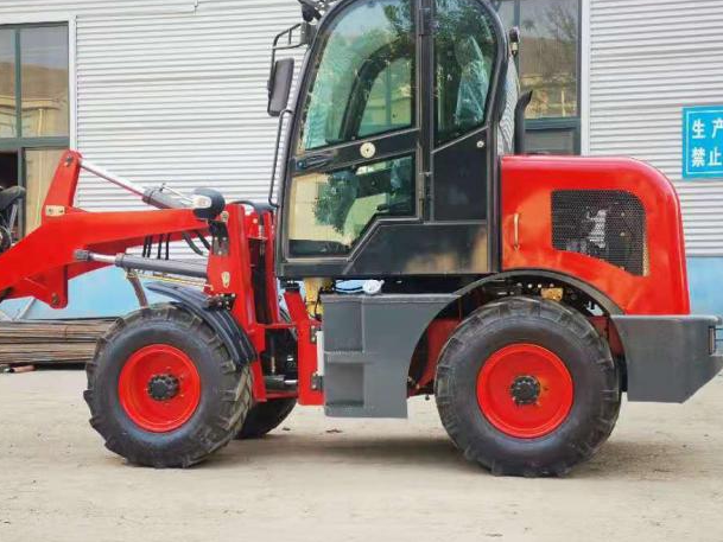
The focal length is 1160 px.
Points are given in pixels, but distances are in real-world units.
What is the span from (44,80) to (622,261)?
13.8 m

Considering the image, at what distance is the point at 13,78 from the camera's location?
18821 millimetres

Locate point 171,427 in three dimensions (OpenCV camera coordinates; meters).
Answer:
(-1.24, 1.02, 7.52)

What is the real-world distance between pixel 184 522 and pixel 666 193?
346 centimetres

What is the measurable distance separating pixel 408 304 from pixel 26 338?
9534mm

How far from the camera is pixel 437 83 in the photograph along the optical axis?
7.17 m

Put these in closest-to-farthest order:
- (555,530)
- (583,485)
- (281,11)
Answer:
(555,530)
(583,485)
(281,11)

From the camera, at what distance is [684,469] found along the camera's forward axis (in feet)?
24.5

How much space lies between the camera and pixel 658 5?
1676cm

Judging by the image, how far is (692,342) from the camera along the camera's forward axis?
6980mm

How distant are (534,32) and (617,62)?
50.8 inches

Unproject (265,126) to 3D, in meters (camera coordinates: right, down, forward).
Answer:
(-1.49, -2.25, 17.94)

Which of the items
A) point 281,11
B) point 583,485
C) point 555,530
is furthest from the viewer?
point 281,11

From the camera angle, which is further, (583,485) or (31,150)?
(31,150)

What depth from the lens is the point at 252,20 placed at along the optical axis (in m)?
18.0

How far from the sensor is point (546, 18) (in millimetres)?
17134

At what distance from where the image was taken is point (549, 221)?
714 centimetres

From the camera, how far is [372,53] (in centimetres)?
731

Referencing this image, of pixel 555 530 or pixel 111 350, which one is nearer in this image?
pixel 555 530

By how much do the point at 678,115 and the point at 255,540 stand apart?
41.9 feet

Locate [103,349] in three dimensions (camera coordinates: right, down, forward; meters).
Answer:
(-1.69, 0.51, 7.56)

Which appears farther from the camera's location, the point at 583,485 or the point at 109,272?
the point at 109,272

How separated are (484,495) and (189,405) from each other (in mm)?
2103
